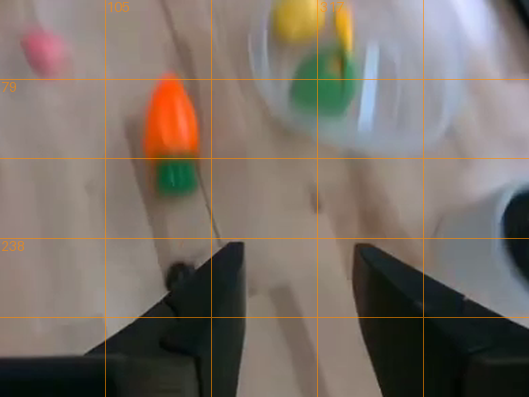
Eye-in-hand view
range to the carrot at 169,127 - 30.9 cm.
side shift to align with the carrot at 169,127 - 7.9 cm left.
